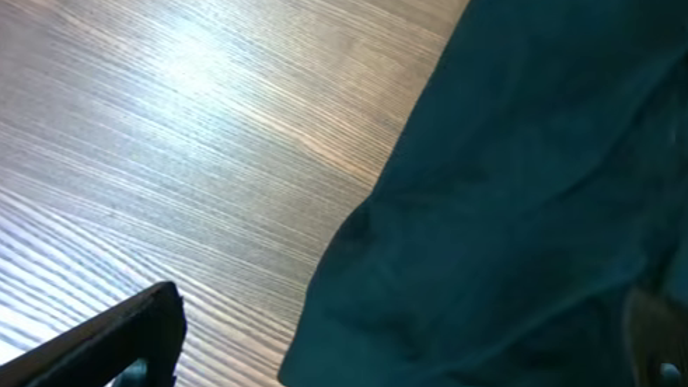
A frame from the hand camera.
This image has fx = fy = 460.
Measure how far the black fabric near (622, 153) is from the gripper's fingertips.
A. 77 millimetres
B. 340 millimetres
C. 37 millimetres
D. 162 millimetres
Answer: B.
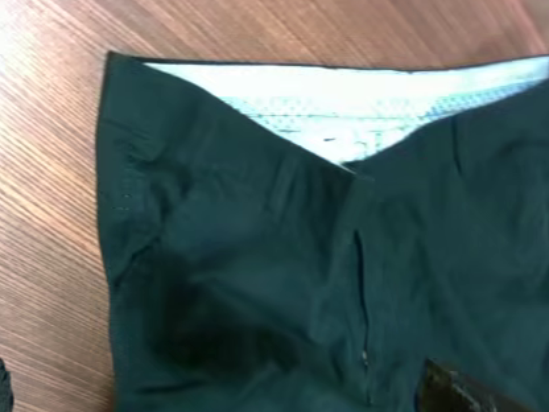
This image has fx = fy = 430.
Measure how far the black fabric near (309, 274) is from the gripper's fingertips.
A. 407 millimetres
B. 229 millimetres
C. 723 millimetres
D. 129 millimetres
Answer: B.
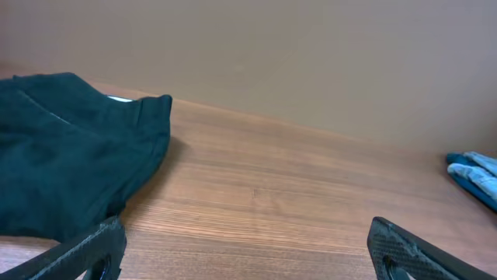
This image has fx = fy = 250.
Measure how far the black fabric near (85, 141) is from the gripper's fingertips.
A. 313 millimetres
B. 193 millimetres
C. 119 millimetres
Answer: A.
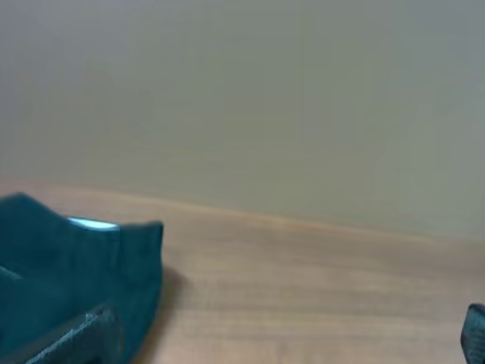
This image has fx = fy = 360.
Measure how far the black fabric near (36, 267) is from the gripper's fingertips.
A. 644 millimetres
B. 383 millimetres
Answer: B.
